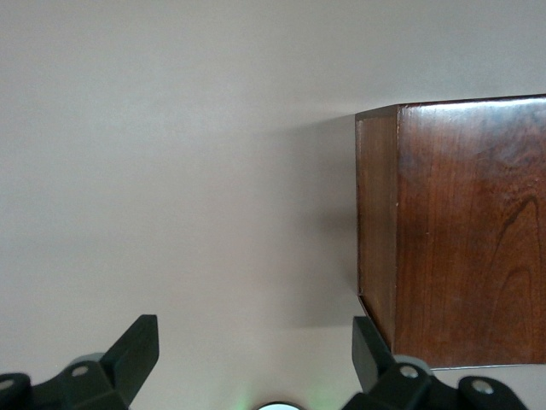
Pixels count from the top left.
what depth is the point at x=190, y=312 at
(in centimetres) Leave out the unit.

65.9

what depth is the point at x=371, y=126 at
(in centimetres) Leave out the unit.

48.4

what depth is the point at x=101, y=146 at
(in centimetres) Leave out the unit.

58.8

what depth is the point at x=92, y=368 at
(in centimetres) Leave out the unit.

11.3

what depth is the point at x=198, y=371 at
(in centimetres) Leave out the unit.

68.9

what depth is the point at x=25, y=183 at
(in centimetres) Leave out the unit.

60.4

